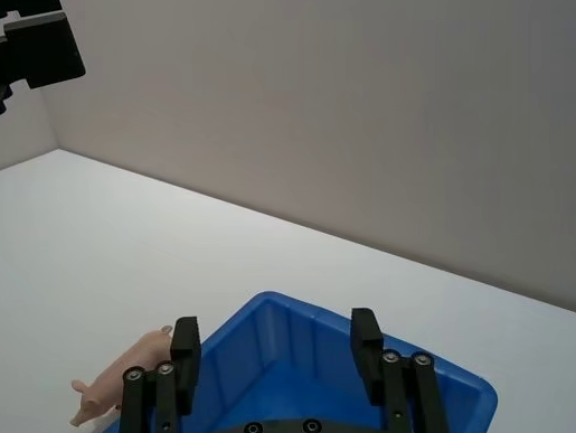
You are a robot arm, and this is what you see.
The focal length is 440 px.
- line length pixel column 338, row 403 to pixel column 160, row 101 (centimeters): 48.0
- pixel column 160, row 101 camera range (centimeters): 62.8
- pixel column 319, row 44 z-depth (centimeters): 44.8
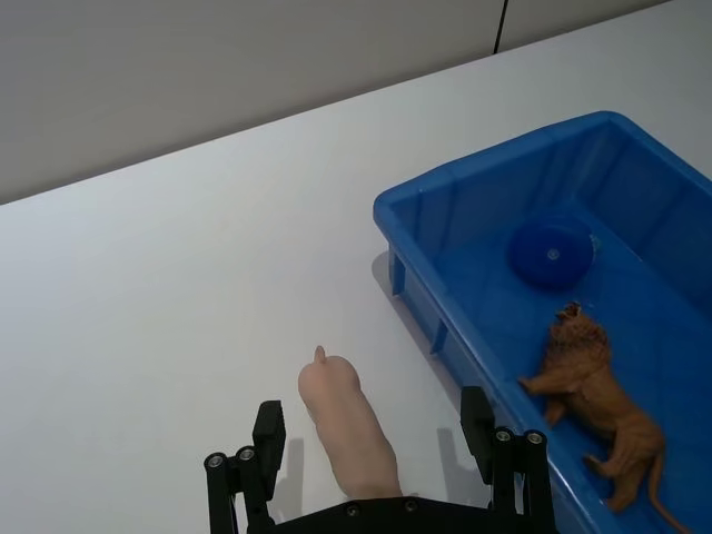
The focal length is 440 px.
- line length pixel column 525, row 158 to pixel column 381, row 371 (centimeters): 15.1
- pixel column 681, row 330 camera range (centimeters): 25.8
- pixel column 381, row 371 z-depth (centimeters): 25.4
